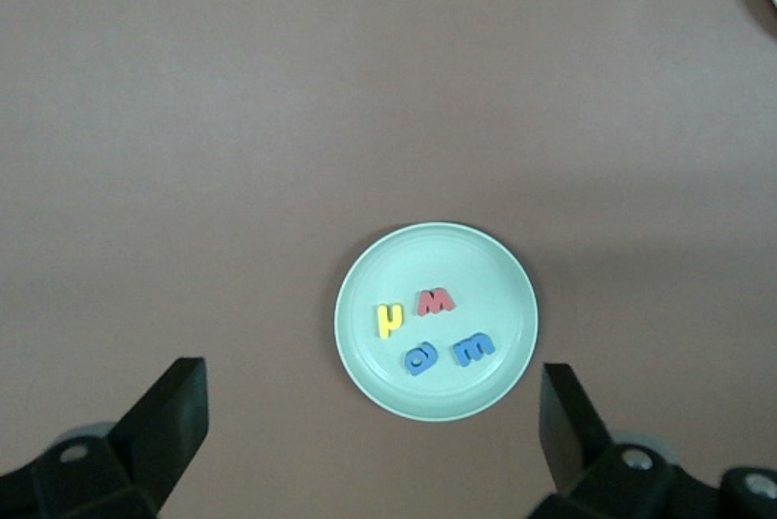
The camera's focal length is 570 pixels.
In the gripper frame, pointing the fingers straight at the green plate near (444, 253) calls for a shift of 4cm right and 5cm down.
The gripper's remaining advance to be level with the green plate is 40cm.
